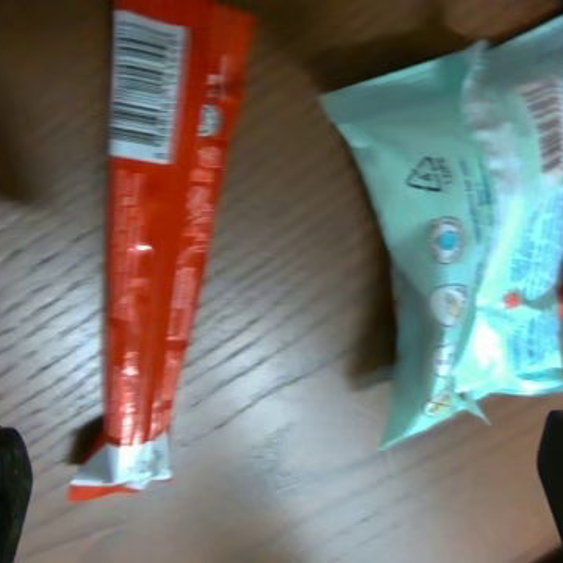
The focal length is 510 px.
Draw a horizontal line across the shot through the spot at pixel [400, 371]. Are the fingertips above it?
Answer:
no
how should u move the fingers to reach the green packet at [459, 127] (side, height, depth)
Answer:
right: 2.0 inches, up: 2.0 inches, forward: 2.8 inches
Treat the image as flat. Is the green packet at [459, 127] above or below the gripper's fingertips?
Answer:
above
